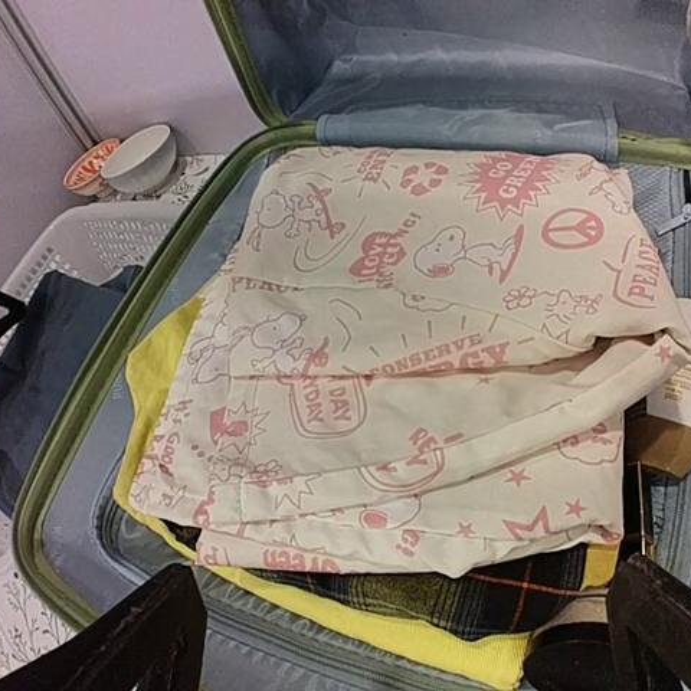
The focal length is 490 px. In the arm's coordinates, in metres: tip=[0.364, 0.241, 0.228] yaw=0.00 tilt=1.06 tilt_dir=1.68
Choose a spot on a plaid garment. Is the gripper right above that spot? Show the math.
Plaid garment: at (517, 596)
Spot straight below the gripper: (457, 614)
Gap right in the image ≈ 0.024 m
Gap up in the image ≈ 0.005 m
Image right, in the arm's axes = (cos(yaw), sin(yaw)) = (cos(0.00), sin(0.00)) = (1.000, 0.000)
Image up, in the arm's axes = (-sin(yaw), cos(yaw)) = (0.000, 1.000)
Move = gap right * image right + gap up * image up = 0.024 * (1.000, 0.000) + 0.005 * (0.000, 1.000) = (0.024, 0.005) m
Goal = tip + move = (0.364, 0.241) + (0.024, 0.005) = (0.388, 0.246) m
Distance to move = sqrt(0.024^2 + 0.005^2) = 0.025 m
Lined up (within 0.02 m)? 0.025 >= 0.02, so no
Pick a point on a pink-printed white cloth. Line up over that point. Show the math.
Pink-printed white cloth: at (431, 330)
Spot straight below the gripper: (457, 614)
Gap right in the image ≈ -0.001 m
Gap up in the image ≈ 0.121 m
Image right, in the arm's axes = (cos(yaw), sin(yaw)) = (cos(0.00), sin(0.00)) = (1.000, 0.000)
Image up, in the arm's axes = (-sin(yaw), cos(yaw)) = (0.000, 1.000)
Move = gap right * image right + gap up * image up = -0.001 * (1.000, 0.000) + 0.121 * (0.000, 1.000) = (-0.001, 0.121) m
Goal = tip + move = (0.364, 0.241) + (-0.001, 0.121) = (0.363, 0.362) m
Distance to move = sqrt((-0.001)^2 + 0.121^2) = 0.121 m
Lined up already (within 0.02 m)? 0.121 >= 0.02, so no
